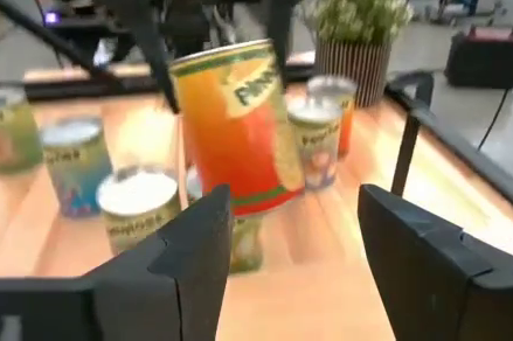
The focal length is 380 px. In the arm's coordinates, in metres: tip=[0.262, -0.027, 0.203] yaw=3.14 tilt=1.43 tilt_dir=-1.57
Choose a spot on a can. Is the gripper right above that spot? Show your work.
Can: pixel (238, 131)
Where the gripper would land: below the image
Offset right in the image ≈ -0.025 m
Offset up in the image ≈ 0.096 m
Image right, in the arm's axes = (cos(yaw), sin(yaw)) = (cos(3.14), sin(3.14)) = (-1.000, 0.002)
Image up, in the arm's axes = (-sin(yaw), cos(yaw)) = (-0.002, -1.000)
Move = offset right * image right + offset up * image up = -0.025 * (-1.000, 0.002) + 0.096 * (-0.002, -1.000) = (0.025, -0.096) m
New position = tip + move = (0.262, -0.027) + (0.025, -0.096) = (0.287, -0.123) m
Length of the move = sqrt(0.025^2 + (-0.096)^2) = 0.099 m
Lined up (within 0.02 m)? 0.099 >= 0.02, so no
